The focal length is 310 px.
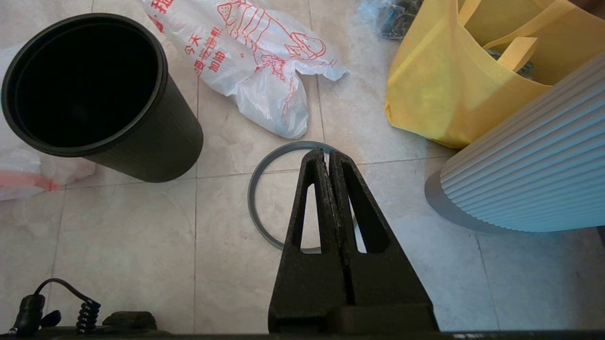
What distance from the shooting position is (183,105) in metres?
0.581

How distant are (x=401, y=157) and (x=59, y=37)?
2.268ft

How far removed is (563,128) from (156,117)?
1.761 feet

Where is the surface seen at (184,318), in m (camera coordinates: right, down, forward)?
(-0.238, 0.297, 0.609)

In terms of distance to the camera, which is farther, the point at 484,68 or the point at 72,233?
the point at 72,233

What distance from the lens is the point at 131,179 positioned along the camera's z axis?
27.27 inches

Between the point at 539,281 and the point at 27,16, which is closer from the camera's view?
the point at 539,281

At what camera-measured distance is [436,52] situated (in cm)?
54.0

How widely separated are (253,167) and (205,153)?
120mm

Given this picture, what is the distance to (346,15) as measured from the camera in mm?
816

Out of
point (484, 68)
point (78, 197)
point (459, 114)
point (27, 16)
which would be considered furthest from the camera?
point (27, 16)

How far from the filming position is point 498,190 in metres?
0.454

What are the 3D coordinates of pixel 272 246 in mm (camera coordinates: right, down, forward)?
(-61, 157, 642)

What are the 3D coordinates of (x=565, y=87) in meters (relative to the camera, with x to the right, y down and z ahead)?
(0.277, -0.089, 0.312)

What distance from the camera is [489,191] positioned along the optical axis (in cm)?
47.2

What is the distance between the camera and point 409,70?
2.011 feet

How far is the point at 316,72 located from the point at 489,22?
12.77 inches

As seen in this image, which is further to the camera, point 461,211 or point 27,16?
point 27,16

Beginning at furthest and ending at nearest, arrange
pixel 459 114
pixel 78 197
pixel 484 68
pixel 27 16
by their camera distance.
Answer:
pixel 27 16 > pixel 78 197 > pixel 459 114 > pixel 484 68

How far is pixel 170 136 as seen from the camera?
0.552 m

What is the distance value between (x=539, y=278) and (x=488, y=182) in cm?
32.3

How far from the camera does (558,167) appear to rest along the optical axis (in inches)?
13.46

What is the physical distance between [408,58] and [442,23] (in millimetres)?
107
